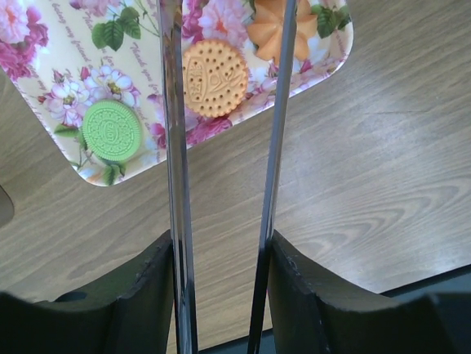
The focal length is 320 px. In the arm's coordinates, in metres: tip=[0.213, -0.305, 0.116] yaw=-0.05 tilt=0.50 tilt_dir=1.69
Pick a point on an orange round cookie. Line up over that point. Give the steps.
Orange round cookie: pixel (215, 73)
Where the gripper would land: (235, 170)
Gap right in the image ≈ -0.011 m
Gap up in the image ≈ 0.070 m
Image right, in the arm's axes = (cos(yaw), sin(yaw)) = (cos(-0.05), sin(-0.05)) = (0.999, -0.050)
Image up, in the arm's axes = (-sin(yaw), cos(yaw)) = (0.050, 0.999)
Move = gap right × image right + gap up × image up = -0.011 × (0.999, -0.050) + 0.070 × (0.050, 0.999) = (-0.007, 0.070) m
Target = tip + move = (0.213, -0.305) + (-0.007, 0.070) = (0.206, -0.235) m
Length of the move = √((-0.007)² + 0.070²) = 0.070 m
Lined up before moving (within 0.02 m)? 0.070 ≥ 0.02, so no
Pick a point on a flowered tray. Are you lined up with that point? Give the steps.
Flowered tray: pixel (70, 53)
Where the gripper would land: (235, 170)
Gap right in the image ≈ -0.113 m
Gap up in the image ≈ 0.083 m
Image right, in the arm's axes = (cos(yaw), sin(yaw)) = (cos(-0.05), sin(-0.05)) = (0.999, -0.050)
Image up, in the arm's axes = (-sin(yaw), cos(yaw)) = (0.050, 0.999)
Move = gap right × image right + gap up × image up = -0.113 × (0.999, -0.050) + 0.083 × (0.050, 0.999) = (-0.109, 0.089) m
Target = tip + move = (0.213, -0.305) + (-0.109, 0.089) = (0.104, -0.216) m
Length of the move = √((-0.109)² + 0.089²) = 0.141 m
Lined up (within 0.02 m)? 0.141 ≥ 0.02, so no
